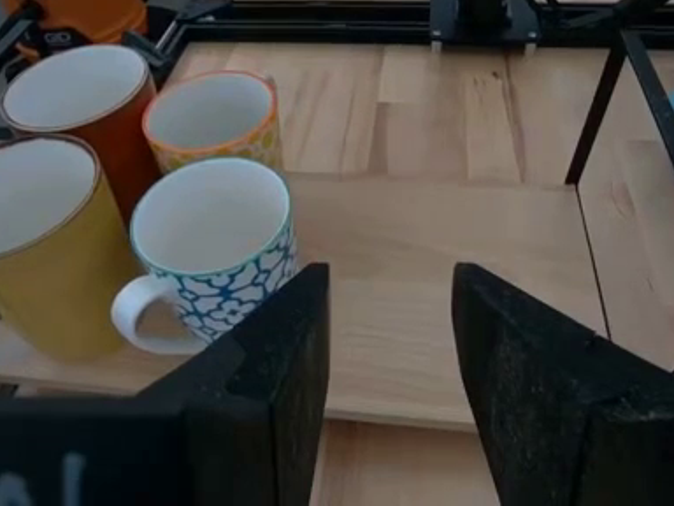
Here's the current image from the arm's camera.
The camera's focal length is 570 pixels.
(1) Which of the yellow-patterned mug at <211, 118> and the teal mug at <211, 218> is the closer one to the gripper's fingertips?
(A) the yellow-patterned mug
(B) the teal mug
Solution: (B) the teal mug
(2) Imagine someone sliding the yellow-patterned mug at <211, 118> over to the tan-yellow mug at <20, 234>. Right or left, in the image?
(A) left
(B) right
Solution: (A) left
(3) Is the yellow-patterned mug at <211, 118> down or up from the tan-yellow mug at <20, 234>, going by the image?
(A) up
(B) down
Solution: (A) up
